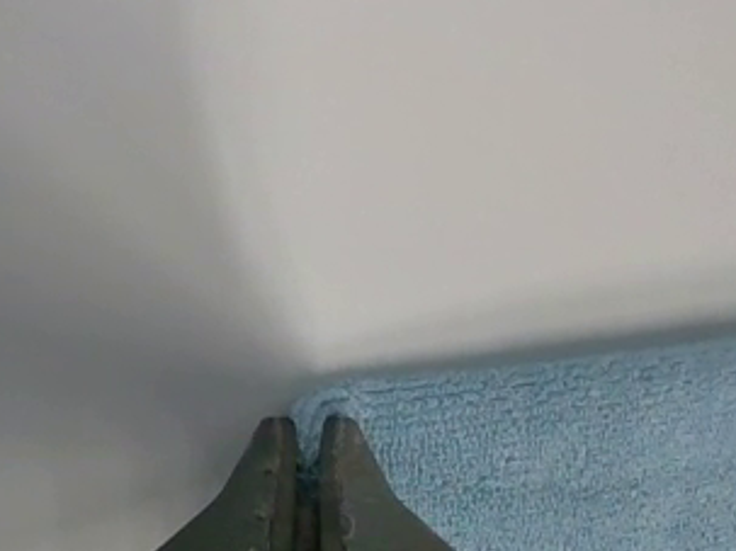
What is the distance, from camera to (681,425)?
6.92 inches

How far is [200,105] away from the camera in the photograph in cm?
13.1

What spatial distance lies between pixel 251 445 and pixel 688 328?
9.3 cm

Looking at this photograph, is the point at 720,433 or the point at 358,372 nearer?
the point at 358,372

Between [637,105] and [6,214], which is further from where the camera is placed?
[637,105]

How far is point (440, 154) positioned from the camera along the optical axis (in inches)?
5.88

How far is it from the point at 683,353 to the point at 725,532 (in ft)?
0.133

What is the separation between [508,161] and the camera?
0.509 ft

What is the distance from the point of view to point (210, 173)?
0.439 ft

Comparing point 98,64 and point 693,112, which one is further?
point 693,112

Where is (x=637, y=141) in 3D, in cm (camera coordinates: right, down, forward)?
(4.6, -2.3, 16.6)

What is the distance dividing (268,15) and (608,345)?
85 millimetres

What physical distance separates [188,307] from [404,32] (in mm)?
51

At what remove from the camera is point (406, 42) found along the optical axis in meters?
0.143

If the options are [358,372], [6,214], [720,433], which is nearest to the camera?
[6,214]

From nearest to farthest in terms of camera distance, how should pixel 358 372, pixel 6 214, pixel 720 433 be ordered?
1. pixel 6 214
2. pixel 358 372
3. pixel 720 433

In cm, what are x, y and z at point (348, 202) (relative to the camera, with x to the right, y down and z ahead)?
(-0.3, -1.1, 14.4)

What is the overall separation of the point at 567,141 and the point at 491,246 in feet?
0.070

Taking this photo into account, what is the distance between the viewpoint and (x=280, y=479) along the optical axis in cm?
11.5

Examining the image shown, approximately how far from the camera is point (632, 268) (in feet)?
0.564

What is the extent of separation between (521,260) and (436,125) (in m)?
0.029

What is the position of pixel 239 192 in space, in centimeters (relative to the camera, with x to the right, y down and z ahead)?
(-1.9, -1.2, 13.6)

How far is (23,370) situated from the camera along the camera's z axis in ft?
0.420
